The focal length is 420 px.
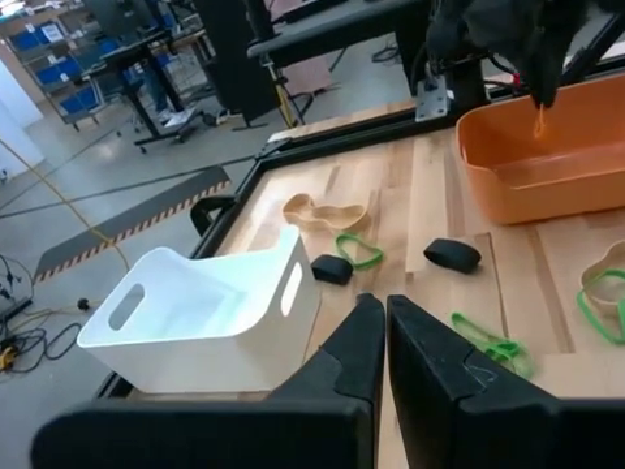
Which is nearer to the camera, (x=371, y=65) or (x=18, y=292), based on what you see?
(x=18, y=292)

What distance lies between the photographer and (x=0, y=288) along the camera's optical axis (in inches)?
112.94

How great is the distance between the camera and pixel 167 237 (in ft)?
9.000

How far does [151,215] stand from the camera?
3132 millimetres

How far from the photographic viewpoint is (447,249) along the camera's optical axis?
396mm

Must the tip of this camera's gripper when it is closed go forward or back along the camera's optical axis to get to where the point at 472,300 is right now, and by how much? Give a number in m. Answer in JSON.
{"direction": "forward", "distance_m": 0.251}

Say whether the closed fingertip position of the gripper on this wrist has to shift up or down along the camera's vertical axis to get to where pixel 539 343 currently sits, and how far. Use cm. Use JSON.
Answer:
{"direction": "down", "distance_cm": 6.1}

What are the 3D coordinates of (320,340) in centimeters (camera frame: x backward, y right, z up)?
(-38.9, 0.9, -9.8)

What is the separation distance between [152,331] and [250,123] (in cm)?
370.2

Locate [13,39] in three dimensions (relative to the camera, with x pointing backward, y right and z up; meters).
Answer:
(-5.216, -3.481, 2.280)

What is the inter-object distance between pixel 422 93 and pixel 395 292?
1.462 feet

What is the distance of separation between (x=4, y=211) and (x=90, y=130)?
166.6 centimetres

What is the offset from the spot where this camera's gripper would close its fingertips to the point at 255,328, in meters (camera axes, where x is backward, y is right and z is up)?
(-0.208, -0.060, -0.050)

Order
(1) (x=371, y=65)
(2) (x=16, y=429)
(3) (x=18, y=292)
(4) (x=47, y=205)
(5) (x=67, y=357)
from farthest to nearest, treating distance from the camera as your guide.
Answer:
(4) (x=47, y=205)
(1) (x=371, y=65)
(3) (x=18, y=292)
(5) (x=67, y=357)
(2) (x=16, y=429)

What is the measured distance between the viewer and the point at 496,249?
0.396 metres

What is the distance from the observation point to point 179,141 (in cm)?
440.1

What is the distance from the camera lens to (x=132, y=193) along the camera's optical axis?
364.1cm

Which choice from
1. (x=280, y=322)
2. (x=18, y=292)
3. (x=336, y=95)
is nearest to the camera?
(x=280, y=322)

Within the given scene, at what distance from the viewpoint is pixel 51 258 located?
313.8 cm

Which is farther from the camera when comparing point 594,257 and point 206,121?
point 206,121

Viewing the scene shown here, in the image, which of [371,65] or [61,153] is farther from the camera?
[61,153]

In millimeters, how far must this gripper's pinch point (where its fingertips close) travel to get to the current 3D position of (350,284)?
330

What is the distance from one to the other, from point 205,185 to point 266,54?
2.288 metres

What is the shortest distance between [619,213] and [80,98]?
6326 mm

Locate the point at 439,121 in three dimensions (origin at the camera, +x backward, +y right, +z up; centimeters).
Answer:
(-64.3, 19.8, 17.5)

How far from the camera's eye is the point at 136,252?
2728 mm

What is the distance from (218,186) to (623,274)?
2.958 m
